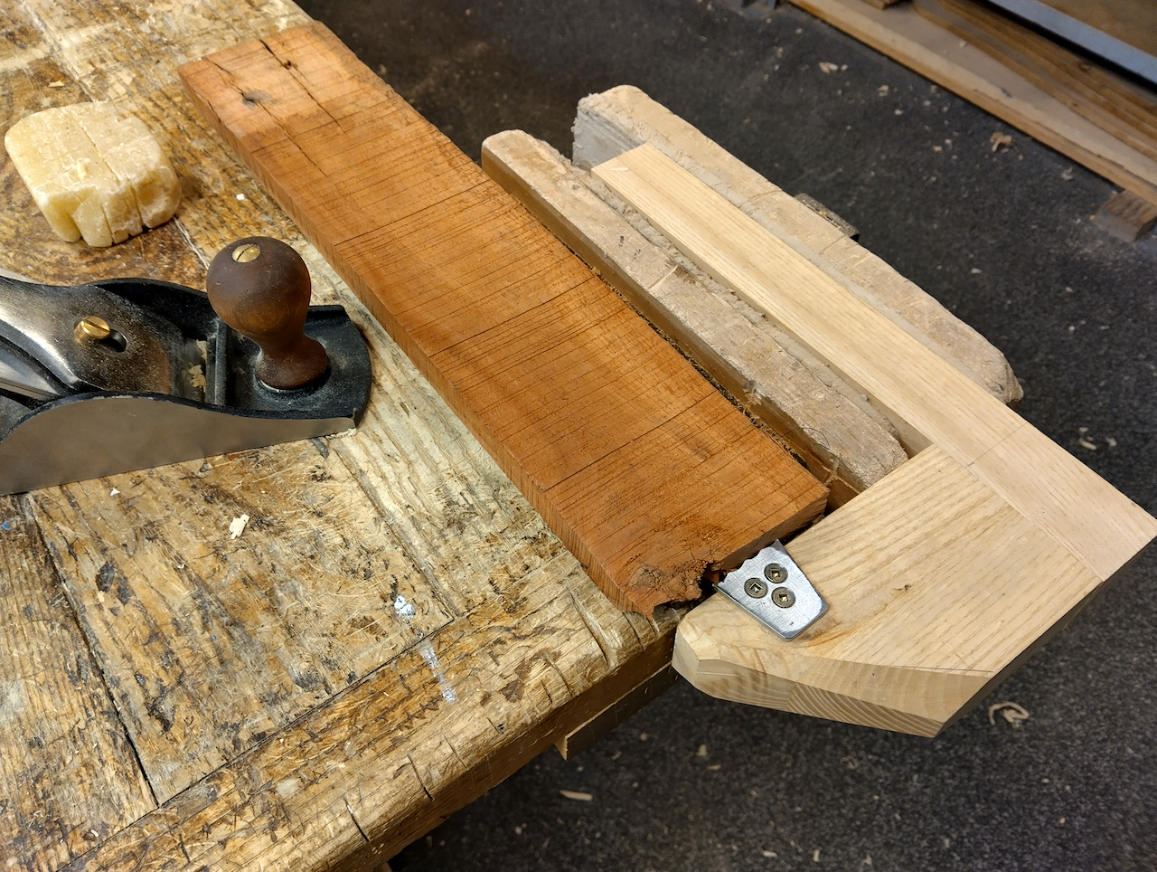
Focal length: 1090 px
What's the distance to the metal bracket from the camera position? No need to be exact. The depth is 44 cm.
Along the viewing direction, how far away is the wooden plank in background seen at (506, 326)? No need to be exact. About 50 cm.
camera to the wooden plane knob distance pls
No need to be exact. Estimated at 45 cm.
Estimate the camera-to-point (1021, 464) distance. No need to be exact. 48 cm.
